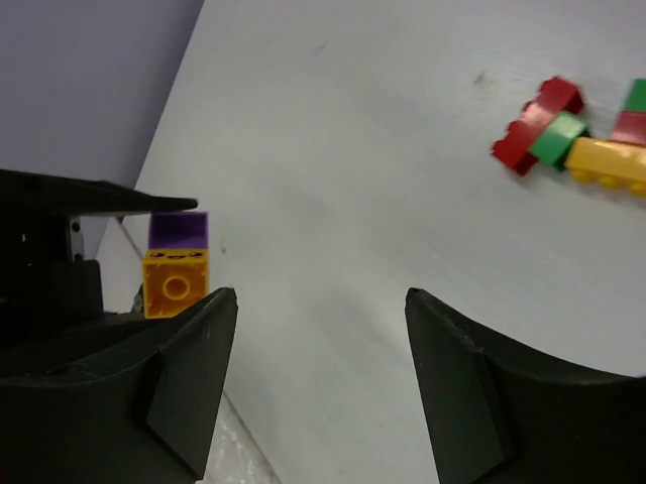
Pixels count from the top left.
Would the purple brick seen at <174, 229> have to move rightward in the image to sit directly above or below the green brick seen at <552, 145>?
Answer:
yes
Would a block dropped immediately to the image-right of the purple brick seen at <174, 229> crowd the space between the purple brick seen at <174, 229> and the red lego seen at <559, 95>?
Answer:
yes
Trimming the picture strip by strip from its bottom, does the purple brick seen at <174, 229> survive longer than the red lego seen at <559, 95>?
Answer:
no
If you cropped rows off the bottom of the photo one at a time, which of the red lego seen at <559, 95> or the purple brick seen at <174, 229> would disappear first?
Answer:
the purple brick
